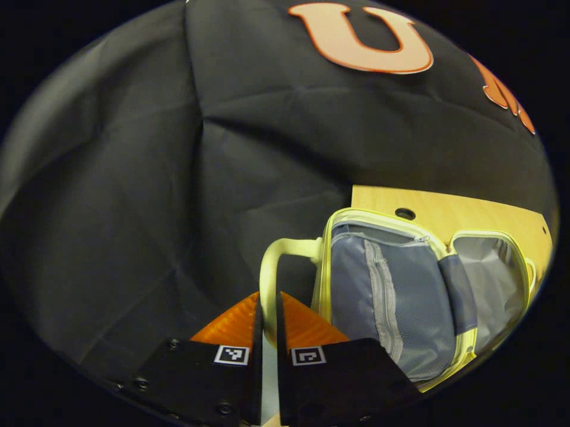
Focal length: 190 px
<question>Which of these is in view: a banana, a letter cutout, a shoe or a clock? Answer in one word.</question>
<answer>Letter</answer>
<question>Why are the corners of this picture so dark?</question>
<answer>The wide, fisheye-style view is rounded, leaving the corners black.</answer>
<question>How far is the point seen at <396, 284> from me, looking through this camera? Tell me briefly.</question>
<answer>0.140 metres from the camera.</answer>
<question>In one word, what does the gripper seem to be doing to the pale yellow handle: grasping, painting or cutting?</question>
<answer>Grasping</answer>
